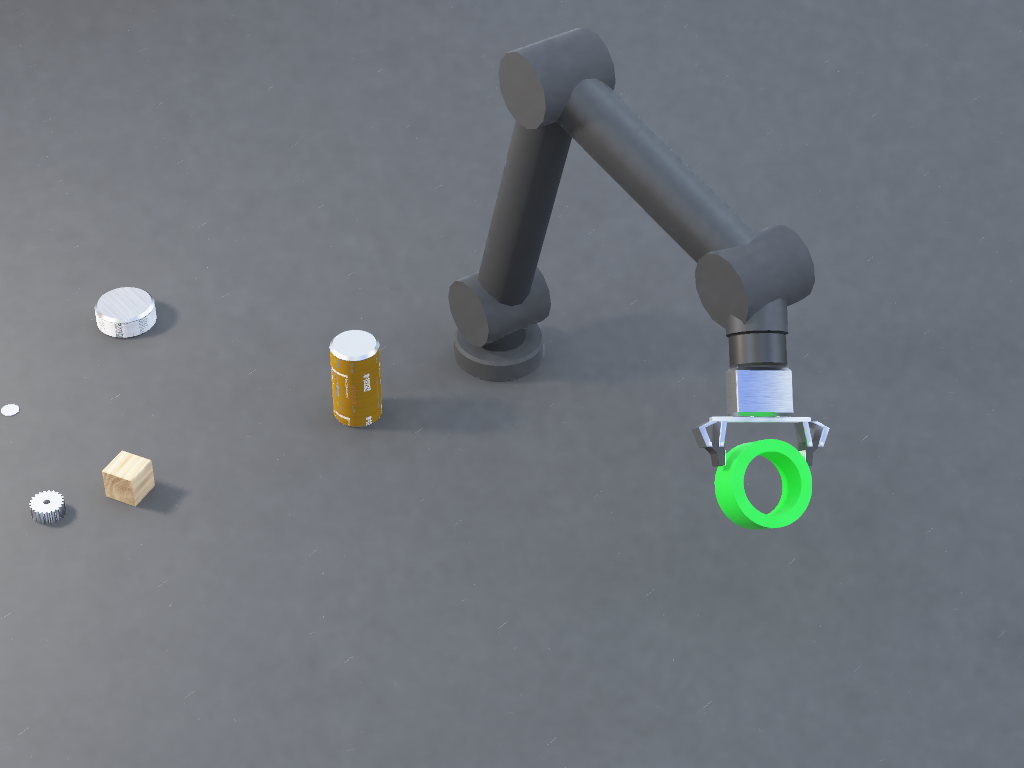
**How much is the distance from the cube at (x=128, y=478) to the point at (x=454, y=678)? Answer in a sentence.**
In the real scene, the cube at (x=128, y=478) and the point at (x=454, y=678) are separated by 0.52 metres, point to point.

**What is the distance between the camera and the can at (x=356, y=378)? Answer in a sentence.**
The can at (x=356, y=378) is at a depth of 2.60 metres.

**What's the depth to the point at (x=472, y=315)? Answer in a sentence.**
The distance from the camera to the point at (x=472, y=315) is 2.69 metres.

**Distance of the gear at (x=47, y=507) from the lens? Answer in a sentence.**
The range from the camera to the gear at (x=47, y=507) is 2.50 metres.

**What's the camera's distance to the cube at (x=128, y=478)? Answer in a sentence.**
From where the picture was taken, the cube at (x=128, y=478) is about 2.51 metres away.

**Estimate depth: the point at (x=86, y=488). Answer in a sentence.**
In this image, the depth of the point at (x=86, y=488) is roughly 2.56 metres.

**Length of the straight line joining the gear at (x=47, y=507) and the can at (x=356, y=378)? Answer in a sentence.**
The can at (x=356, y=378) lies at a distance from the gear at (x=47, y=507) of about 0.43 metres.

